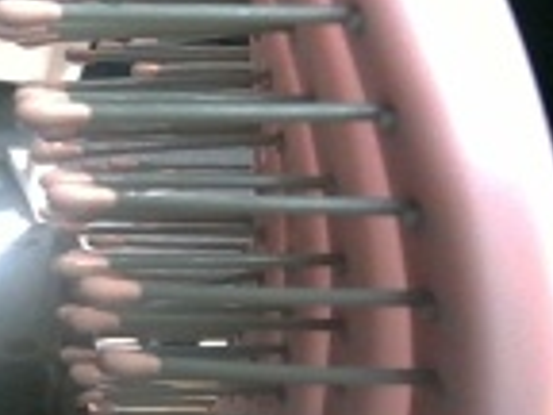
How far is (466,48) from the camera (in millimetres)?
60

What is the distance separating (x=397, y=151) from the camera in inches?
2.40

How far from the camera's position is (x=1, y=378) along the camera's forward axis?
77 mm

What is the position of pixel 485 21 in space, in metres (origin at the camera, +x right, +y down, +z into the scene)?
(0.013, -0.012, 0.061)

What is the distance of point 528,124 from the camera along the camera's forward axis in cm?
6.1

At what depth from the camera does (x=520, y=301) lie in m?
0.061

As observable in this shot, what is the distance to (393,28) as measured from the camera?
0.060m

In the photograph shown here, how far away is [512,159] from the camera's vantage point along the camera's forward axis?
0.060m

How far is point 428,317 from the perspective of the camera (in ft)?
0.206

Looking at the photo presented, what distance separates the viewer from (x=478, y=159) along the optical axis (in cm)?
6.0

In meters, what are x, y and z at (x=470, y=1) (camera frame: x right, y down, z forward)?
(0.012, -0.014, 0.061)
